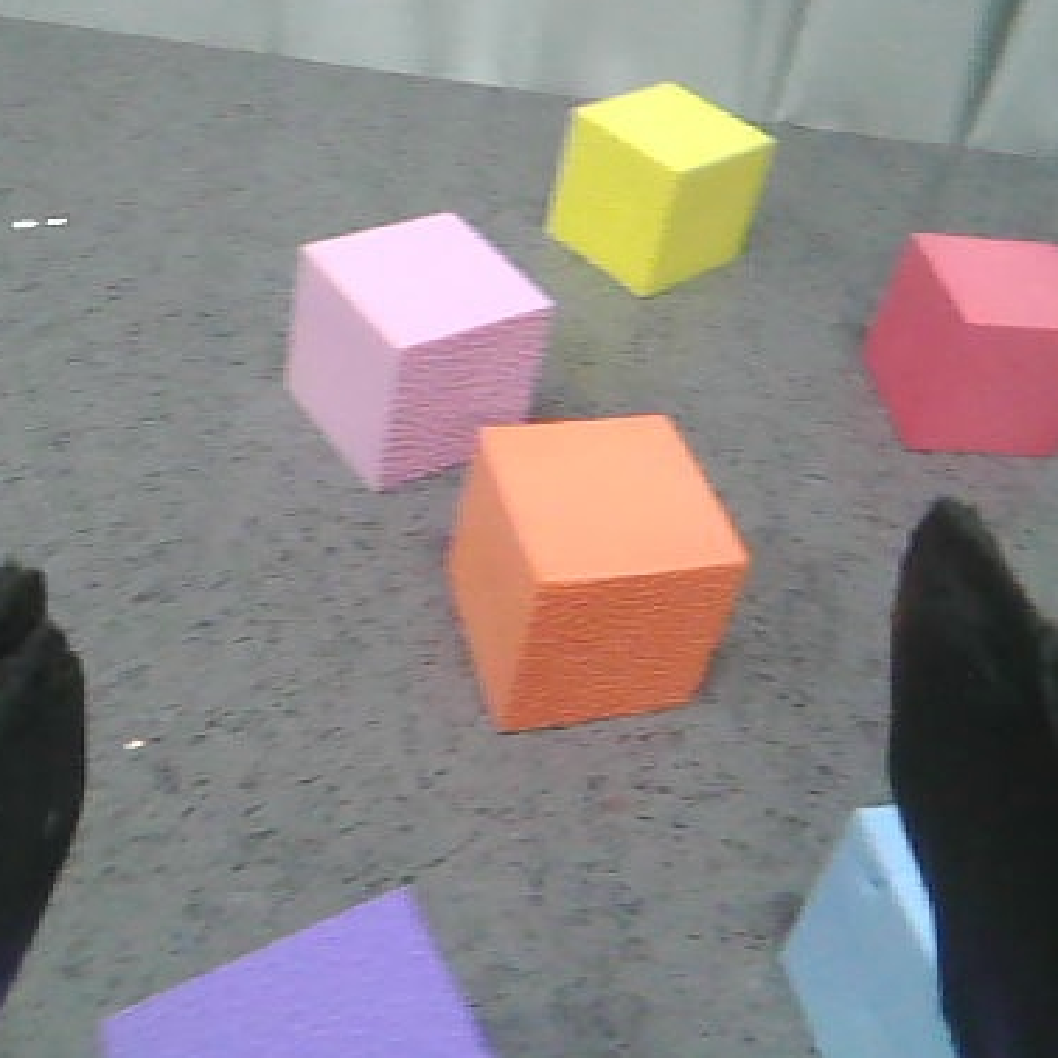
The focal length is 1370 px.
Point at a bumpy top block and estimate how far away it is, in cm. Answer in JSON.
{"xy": [660, 181], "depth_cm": 53.3}
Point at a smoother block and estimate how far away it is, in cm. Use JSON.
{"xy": [596, 548], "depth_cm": 35.2}
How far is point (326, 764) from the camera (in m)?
0.358
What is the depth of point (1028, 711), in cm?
9.0
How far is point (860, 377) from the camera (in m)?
0.543
